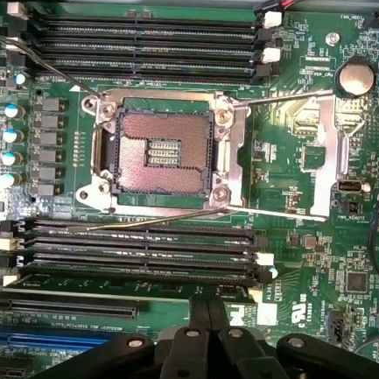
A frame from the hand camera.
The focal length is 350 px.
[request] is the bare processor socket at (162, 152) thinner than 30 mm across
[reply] nope
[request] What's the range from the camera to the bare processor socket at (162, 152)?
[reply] about 8.3 in
